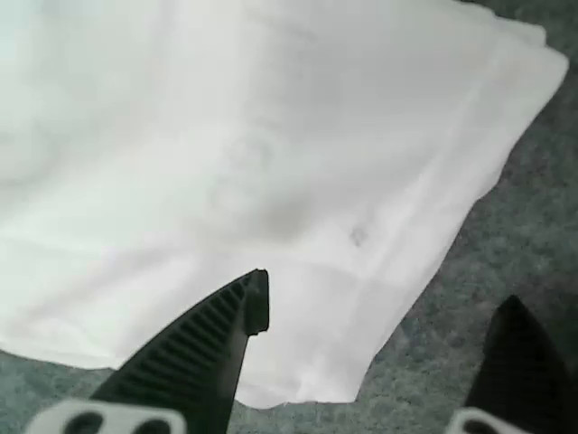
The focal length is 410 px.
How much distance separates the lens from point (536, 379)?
83 millimetres

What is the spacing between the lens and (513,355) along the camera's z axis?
91 mm

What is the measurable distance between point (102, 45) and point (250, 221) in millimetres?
75

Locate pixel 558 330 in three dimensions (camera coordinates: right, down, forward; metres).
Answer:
(0.119, 0.052, 0.186)

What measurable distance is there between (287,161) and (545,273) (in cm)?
11.7

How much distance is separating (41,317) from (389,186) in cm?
16.0

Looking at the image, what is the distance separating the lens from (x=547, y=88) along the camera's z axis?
0.131 meters

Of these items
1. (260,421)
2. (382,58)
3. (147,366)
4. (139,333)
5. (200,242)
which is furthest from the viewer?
(260,421)

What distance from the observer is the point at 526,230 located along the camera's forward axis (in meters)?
0.158

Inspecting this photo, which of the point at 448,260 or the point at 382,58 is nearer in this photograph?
the point at 382,58

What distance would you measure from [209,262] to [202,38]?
80mm

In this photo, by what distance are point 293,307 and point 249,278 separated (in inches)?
2.35

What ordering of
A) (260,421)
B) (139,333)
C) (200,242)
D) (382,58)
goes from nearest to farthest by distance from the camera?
(382,58)
(200,242)
(139,333)
(260,421)

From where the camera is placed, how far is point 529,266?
167 mm

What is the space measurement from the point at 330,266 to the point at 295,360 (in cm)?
5.9

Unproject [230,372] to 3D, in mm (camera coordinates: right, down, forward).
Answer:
(-16, 37, 98)

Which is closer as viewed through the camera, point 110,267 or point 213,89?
point 213,89

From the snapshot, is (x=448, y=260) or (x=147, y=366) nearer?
(x=147, y=366)

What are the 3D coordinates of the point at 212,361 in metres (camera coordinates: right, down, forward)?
(-0.019, 0.032, 0.092)

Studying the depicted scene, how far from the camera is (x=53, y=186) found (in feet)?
0.485

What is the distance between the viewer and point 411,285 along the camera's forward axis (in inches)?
6.77

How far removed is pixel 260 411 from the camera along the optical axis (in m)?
0.218

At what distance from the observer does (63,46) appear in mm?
124
